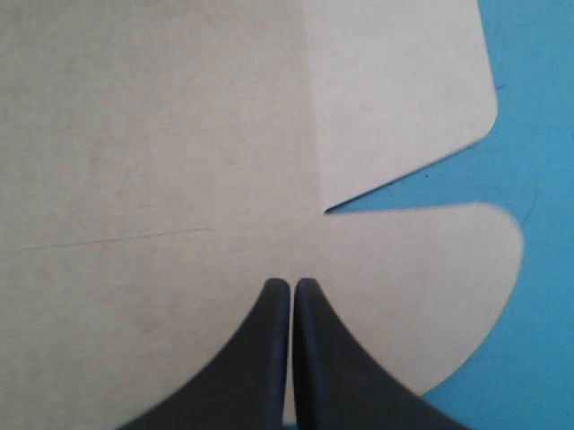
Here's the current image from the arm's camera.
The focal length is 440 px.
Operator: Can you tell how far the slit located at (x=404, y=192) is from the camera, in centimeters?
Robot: about 23.4 cm
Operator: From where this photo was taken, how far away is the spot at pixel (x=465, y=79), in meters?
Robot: about 0.242 m
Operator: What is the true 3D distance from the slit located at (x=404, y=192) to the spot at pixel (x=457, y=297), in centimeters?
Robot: about 5.9 cm
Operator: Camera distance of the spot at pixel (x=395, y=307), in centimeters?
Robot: about 22.3 cm
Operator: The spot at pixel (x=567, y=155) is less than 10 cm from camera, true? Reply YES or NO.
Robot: NO
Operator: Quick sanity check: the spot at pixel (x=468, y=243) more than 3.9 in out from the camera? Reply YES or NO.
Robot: YES
